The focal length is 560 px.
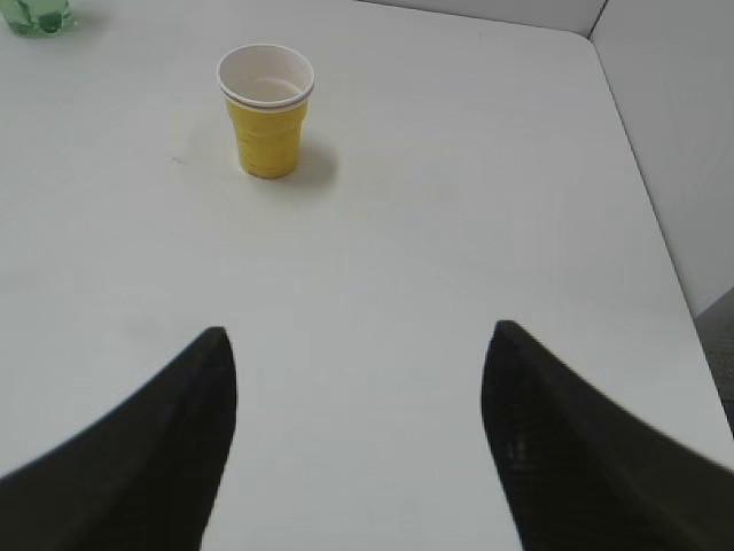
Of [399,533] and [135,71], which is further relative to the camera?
[135,71]

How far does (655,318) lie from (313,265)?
254 mm

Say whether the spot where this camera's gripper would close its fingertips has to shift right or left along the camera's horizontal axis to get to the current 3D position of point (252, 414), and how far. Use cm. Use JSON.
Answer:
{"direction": "left", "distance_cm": 7.0}

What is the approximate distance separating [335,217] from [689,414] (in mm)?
281

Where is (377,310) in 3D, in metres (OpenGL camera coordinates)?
(0.006, -0.039, -0.395)

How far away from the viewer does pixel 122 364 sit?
35.2cm

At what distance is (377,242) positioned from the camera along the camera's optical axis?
42.9 cm

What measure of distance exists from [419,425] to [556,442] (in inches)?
10.81

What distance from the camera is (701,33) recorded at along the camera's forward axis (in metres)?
0.440

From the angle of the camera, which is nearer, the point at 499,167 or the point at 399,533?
the point at 399,533

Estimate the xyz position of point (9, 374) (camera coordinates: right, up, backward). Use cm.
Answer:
(-21.6, -7.2, -34.1)

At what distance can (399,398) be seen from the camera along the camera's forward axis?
359 mm

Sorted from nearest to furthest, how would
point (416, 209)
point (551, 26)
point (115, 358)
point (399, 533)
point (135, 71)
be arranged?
point (399, 533) → point (115, 358) → point (416, 209) → point (135, 71) → point (551, 26)

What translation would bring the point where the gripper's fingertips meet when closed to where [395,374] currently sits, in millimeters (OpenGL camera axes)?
(18, -53, -248)

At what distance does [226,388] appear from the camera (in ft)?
0.358

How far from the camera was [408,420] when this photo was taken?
352 millimetres

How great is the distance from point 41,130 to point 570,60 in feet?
1.649

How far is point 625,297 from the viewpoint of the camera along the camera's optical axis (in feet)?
1.394

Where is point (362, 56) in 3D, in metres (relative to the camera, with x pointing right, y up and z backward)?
(-0.006, 0.195, -0.556)

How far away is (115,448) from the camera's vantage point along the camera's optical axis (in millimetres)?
74

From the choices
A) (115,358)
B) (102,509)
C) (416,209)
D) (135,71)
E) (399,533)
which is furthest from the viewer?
(135,71)

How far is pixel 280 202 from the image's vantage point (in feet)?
1.443

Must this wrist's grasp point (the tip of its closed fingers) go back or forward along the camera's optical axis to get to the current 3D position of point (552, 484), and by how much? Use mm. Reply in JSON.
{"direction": "back", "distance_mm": 32}

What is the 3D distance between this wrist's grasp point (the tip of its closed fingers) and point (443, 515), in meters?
0.240

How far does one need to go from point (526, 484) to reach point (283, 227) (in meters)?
0.345

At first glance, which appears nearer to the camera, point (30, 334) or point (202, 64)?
point (30, 334)

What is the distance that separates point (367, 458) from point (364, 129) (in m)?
0.284
